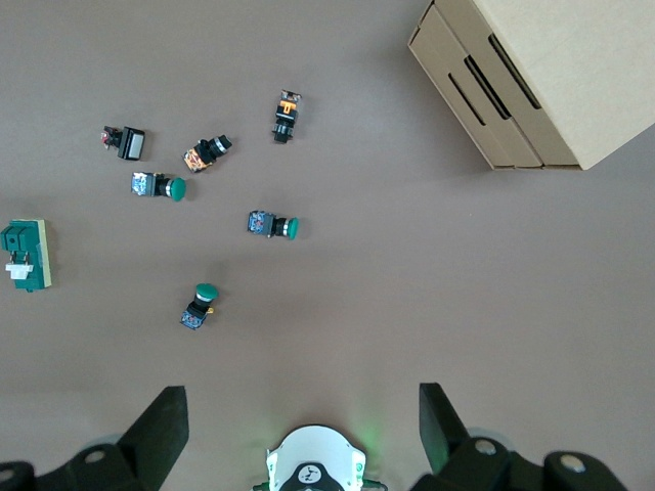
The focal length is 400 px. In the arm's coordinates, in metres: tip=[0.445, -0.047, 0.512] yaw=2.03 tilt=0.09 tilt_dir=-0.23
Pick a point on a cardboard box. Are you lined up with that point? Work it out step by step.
Cardboard box: at (547, 81)
Going straight down, the gripper lands at: (336, 226)
Error right in the picture ≈ 0.213 m
Error up in the picture ≈ 0.174 m
Picture right, in the arm's axes = (cos(yaw), sin(yaw)) = (cos(2.03), sin(2.03)) = (-0.443, 0.896)
Picture up, in the arm's axes = (-sin(yaw), cos(yaw)) = (-0.896, -0.443)
Move = error right × picture right + error up × picture up = 0.213 × (-0.443, 0.896) + 0.174 × (-0.896, -0.443) = (-0.250, 0.114) m
Goal = tip + move = (0.445, -0.047) + (-0.250, 0.114) = (0.195, 0.067) m
Distance to move = √((-0.250)² + 0.114²) = 0.275 m
Lined up (within 0.02 m)? 0.275 ≥ 0.02, so no
